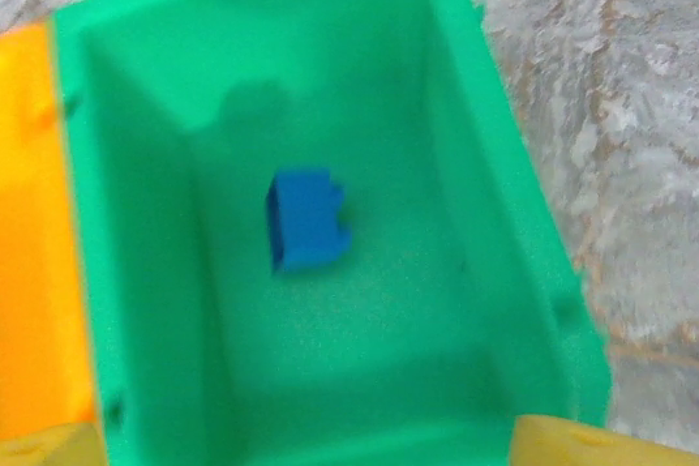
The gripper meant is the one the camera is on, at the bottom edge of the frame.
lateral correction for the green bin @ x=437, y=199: Right.
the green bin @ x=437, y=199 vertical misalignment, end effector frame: 0.006 m up.
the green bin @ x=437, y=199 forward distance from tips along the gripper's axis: 0.118 m.
